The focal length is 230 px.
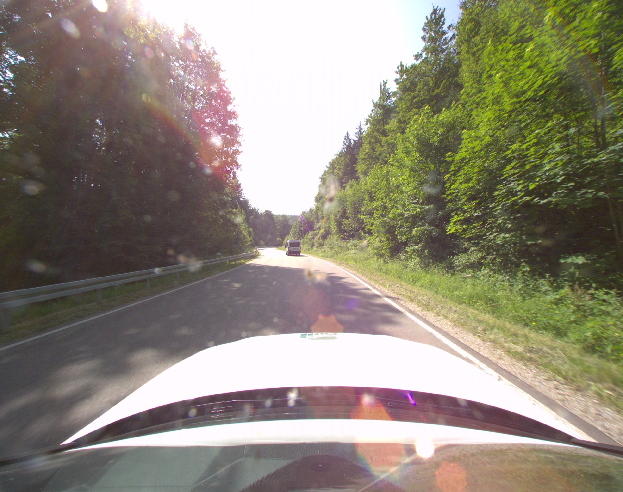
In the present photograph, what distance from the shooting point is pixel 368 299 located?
21.3 feet

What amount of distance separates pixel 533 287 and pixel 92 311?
1133cm

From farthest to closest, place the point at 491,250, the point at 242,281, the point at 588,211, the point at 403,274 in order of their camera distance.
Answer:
the point at 403,274 → the point at 242,281 → the point at 491,250 → the point at 588,211

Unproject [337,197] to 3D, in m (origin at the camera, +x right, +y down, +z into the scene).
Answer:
(3.73, -8.22, 41.01)

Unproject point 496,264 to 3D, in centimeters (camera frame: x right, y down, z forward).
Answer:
(631, 68, 815)

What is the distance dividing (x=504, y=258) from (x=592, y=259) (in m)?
2.20

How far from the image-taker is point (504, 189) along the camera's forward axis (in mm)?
6510

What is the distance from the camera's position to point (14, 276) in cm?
1204

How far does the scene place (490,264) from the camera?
8.56 metres

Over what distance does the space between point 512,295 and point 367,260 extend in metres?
14.7

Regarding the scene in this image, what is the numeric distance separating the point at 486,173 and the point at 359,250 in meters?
18.6

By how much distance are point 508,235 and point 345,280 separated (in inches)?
231

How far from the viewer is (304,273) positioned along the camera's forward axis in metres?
12.9

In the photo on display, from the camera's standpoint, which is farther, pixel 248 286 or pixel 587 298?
pixel 248 286

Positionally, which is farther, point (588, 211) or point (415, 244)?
point (415, 244)

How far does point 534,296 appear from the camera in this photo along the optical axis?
586cm

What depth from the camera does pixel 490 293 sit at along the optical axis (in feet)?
21.2

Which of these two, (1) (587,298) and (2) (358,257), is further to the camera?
(2) (358,257)

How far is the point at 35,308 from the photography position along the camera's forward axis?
21.8 ft

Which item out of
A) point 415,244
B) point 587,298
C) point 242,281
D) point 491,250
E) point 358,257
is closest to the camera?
point 587,298

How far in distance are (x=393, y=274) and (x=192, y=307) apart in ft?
32.7

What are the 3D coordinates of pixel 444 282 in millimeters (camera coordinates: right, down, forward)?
(4704, 1358, 8542)

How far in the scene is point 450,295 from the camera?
757 centimetres
